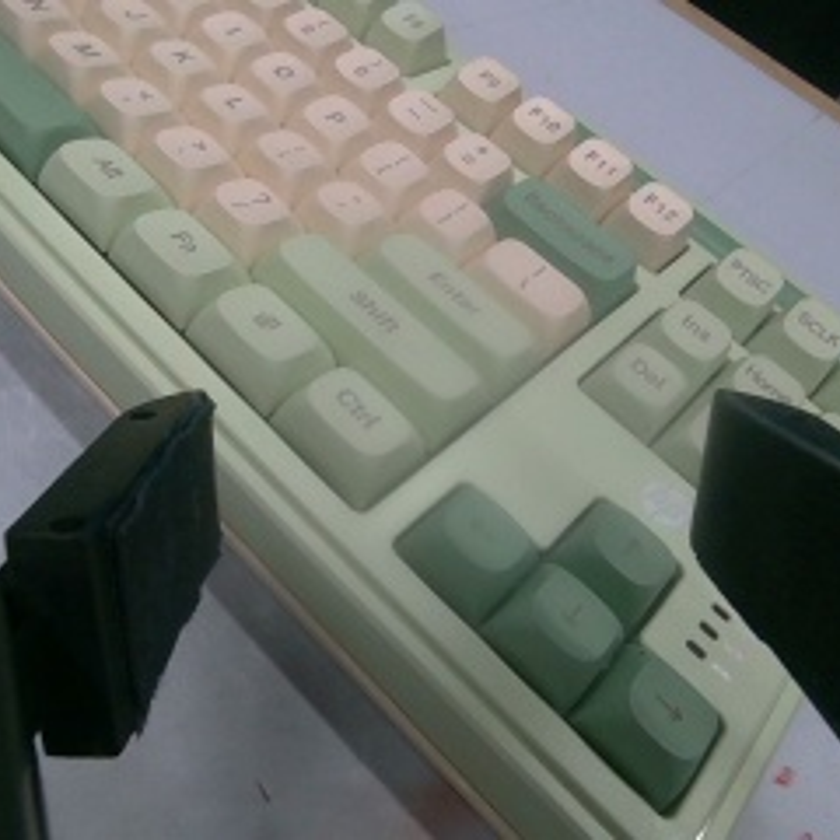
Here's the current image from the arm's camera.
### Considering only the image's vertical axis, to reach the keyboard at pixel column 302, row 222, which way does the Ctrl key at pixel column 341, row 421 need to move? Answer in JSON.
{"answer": "up"}

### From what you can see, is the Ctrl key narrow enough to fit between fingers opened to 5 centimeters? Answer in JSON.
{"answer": true}

